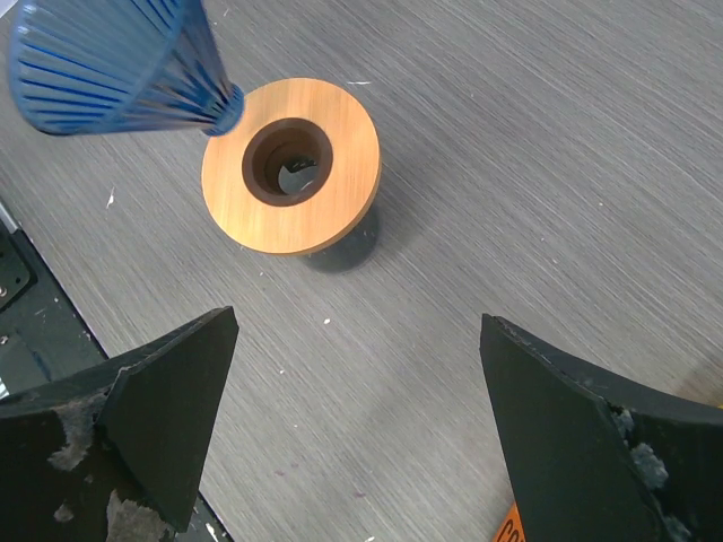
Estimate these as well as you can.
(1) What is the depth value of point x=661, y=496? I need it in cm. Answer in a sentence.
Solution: Along the camera's viewing axis, point x=661, y=496 is 6.3 cm out.
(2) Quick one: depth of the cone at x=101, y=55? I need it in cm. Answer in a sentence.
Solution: Along the camera's viewing axis, the cone at x=101, y=55 is 17.3 cm out.
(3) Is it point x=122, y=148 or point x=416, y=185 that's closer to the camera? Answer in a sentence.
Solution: Between point x=122, y=148 and point x=416, y=185, the one that comes first in depth is point x=416, y=185.
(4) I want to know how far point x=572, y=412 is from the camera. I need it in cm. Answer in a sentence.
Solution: The distance from the camera to point x=572, y=412 is 8.6 cm.
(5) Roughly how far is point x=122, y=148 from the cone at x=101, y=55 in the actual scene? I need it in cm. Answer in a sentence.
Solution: The direct distance between point x=122, y=148 and the cone at x=101, y=55 works out to 35.3 cm.
